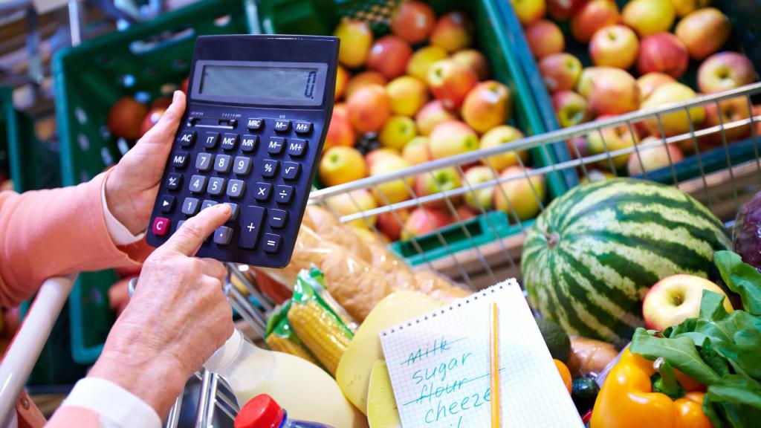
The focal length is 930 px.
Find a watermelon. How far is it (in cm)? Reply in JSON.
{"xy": [613, 253], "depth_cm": 99.1}
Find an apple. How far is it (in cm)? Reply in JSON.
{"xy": [677, 300], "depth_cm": 87.7}
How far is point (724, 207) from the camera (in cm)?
123.6
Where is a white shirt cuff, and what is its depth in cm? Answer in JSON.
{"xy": [117, 224], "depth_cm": 94.6}
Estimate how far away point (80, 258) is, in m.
0.957
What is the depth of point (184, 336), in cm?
73.9
